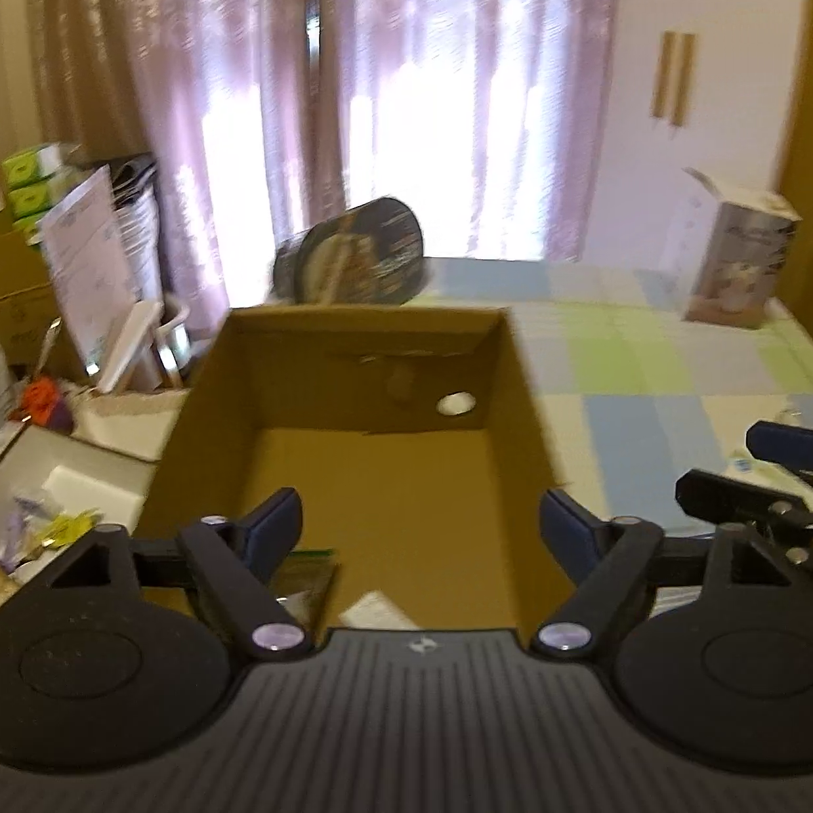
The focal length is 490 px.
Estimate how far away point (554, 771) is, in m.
0.037
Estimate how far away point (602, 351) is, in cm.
54.0
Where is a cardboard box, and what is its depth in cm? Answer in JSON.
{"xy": [320, 402], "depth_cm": 40.2}
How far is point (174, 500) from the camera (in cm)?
25.6
